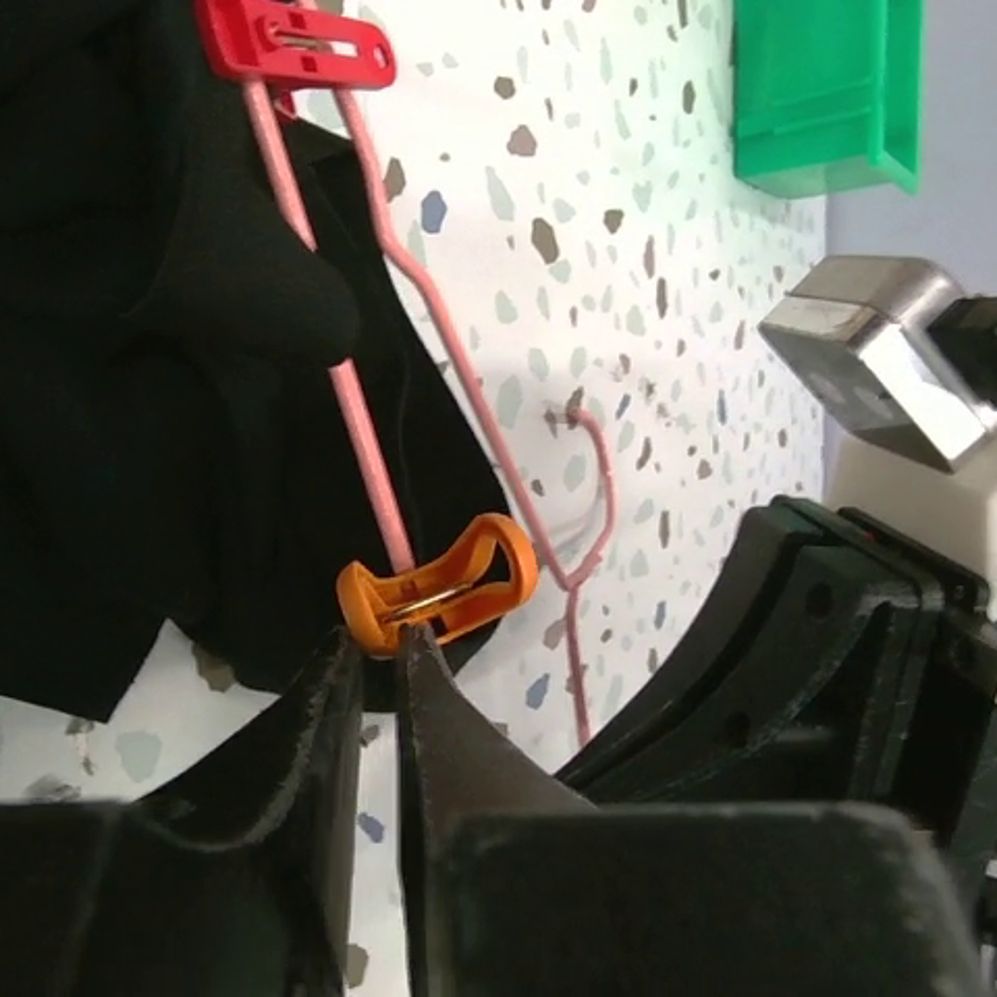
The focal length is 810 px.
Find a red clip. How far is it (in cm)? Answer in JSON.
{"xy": [275, 42], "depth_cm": 14.2}
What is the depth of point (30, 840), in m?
0.033
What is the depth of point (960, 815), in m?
0.156
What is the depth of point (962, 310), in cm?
14.8
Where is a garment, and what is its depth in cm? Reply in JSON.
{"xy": [48, 333], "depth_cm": 15.0}
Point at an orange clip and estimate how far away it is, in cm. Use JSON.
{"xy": [441, 593], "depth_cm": 15.2}
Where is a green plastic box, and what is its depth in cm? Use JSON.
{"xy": [827, 71], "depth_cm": 43.8}
